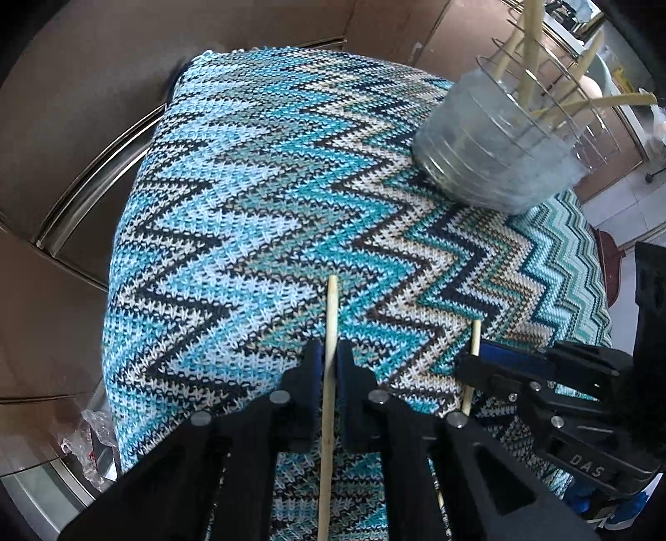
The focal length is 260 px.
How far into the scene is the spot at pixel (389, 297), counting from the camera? ~13.6 centimeters
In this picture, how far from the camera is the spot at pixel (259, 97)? ~16.0 centimeters
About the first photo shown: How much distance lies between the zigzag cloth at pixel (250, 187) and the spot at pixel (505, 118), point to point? ~15.3 centimeters
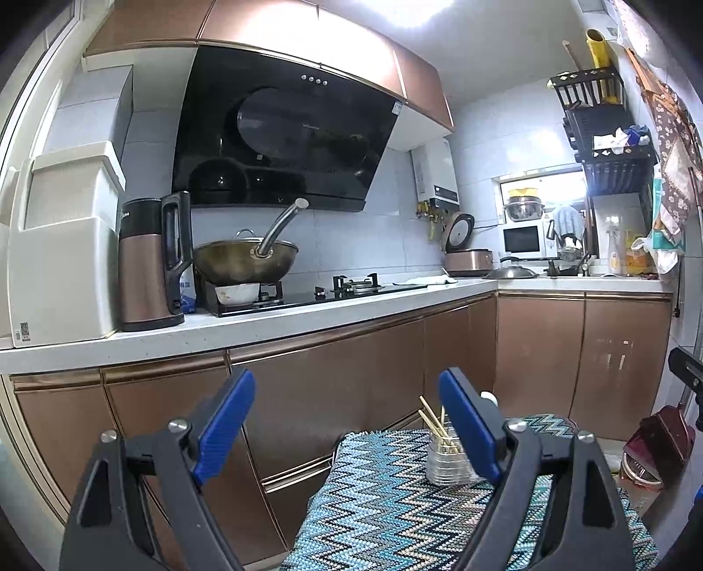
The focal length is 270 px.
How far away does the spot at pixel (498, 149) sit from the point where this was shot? ~146.7 centimeters
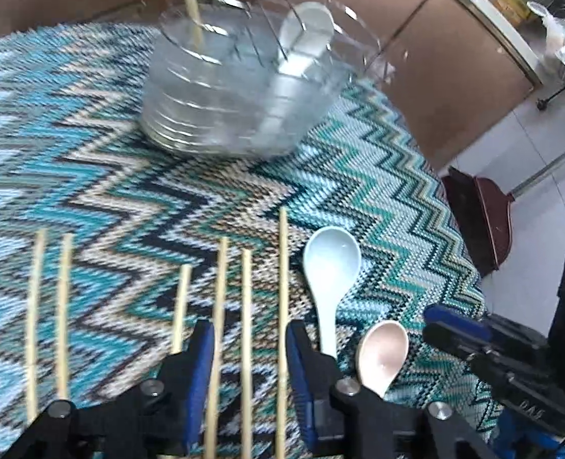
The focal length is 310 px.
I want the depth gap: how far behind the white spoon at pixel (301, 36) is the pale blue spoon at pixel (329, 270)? ~5.5 centimeters
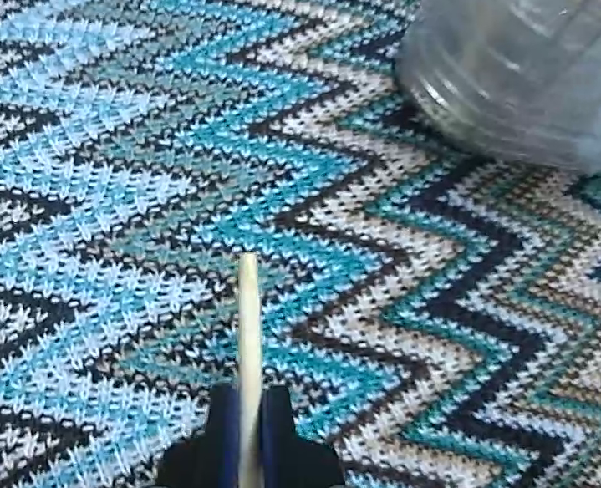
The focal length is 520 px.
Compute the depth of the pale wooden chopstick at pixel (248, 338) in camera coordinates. ~13.8 centimeters
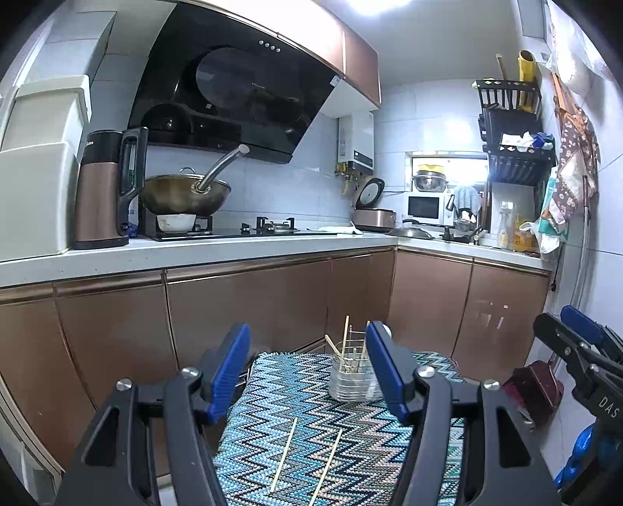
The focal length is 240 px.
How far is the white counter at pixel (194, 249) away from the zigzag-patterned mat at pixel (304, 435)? ~44.6 centimeters
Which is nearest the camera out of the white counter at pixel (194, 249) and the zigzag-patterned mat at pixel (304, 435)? The zigzag-patterned mat
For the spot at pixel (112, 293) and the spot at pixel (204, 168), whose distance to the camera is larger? The spot at pixel (204, 168)
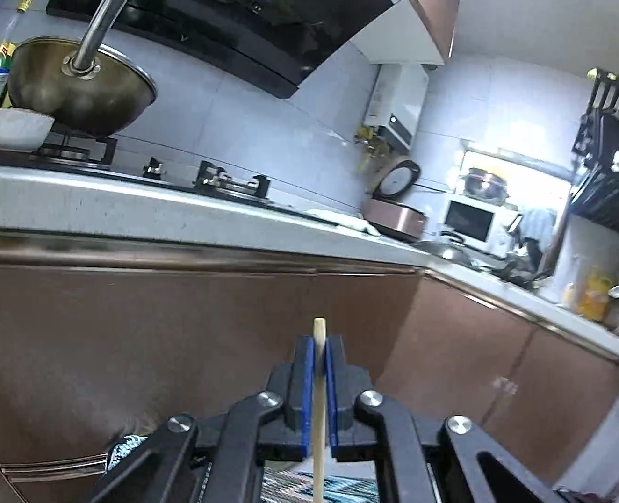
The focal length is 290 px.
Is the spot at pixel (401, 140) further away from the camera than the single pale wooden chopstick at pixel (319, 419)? Yep
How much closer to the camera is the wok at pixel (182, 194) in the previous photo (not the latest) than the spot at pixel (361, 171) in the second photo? 54.7 centimeters
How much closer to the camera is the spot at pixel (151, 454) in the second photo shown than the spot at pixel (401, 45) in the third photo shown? 75.2 centimeters
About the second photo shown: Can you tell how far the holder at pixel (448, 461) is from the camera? ~38.8 centimeters
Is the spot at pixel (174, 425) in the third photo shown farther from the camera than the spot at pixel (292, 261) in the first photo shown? Nope
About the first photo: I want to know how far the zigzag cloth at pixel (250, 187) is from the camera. ~13.6 centimeters
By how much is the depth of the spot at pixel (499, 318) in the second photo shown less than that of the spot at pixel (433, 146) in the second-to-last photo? 38.6 centimeters
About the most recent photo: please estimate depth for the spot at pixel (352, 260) ~56.5 centimeters
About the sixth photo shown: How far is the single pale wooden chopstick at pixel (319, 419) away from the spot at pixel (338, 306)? ~46.6 centimeters
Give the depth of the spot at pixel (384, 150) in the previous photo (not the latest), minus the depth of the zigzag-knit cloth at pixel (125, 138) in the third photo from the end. 161.0 centimeters
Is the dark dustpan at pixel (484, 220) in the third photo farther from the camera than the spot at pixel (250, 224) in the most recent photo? Yep
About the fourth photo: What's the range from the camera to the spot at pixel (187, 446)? ~9.2 centimeters
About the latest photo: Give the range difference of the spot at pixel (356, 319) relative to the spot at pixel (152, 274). ~39.6 centimeters
